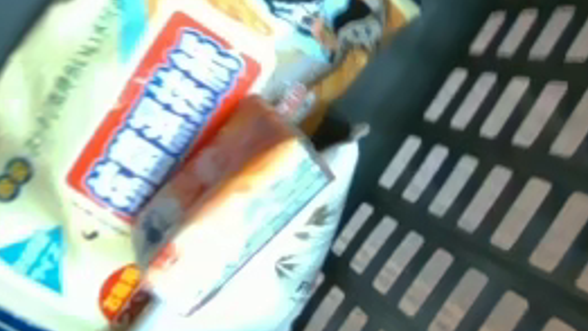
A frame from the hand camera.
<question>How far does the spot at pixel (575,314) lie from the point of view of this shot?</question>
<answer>19.7 centimeters</answer>
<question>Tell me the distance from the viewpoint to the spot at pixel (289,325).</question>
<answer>30.7 centimeters</answer>
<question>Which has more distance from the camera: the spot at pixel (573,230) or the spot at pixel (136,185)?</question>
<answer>the spot at pixel (136,185)</answer>
